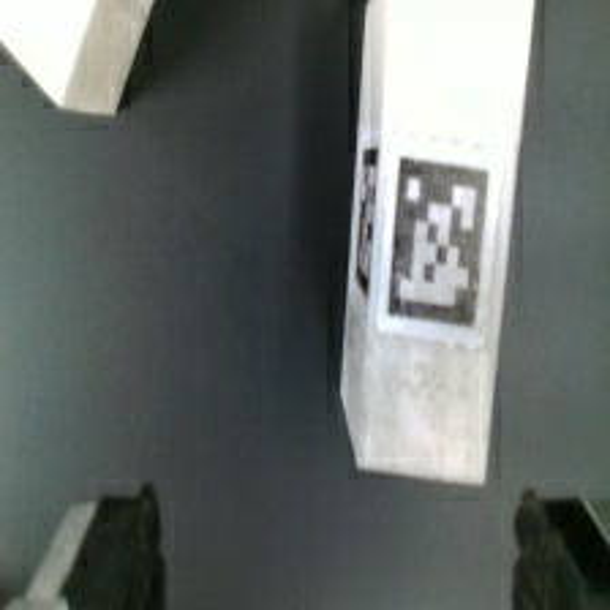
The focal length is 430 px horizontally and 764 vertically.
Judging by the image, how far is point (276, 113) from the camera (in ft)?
0.38

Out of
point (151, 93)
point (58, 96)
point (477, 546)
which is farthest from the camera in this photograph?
point (477, 546)

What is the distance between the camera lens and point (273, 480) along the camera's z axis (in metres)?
0.13

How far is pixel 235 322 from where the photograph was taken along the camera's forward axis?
0.12 meters

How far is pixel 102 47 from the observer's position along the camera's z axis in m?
0.10

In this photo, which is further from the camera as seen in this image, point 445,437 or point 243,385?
point 243,385

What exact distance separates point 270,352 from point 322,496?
3.0cm

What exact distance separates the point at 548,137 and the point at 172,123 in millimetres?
104

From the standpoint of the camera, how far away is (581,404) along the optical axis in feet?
0.43

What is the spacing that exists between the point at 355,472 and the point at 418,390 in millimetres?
41

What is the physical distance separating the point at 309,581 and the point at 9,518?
8.8cm

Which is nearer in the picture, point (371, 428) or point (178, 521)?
point (371, 428)

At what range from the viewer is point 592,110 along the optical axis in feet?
0.40

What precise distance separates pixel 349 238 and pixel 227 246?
0.04 m

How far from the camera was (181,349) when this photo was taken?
4.82 inches

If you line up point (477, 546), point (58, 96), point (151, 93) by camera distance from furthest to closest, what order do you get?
point (477, 546) → point (151, 93) → point (58, 96)

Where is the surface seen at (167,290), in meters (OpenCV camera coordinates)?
(-0.040, -0.002, 0.120)

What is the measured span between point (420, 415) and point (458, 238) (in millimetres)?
23

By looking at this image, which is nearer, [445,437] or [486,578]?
[445,437]

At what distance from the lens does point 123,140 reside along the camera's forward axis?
0.12 m

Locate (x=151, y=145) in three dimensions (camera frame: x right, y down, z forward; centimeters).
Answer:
(-4.2, -2.3, 11.5)

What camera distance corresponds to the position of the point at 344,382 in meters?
0.12

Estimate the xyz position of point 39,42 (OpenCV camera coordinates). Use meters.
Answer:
(-0.052, -0.028, 0.083)
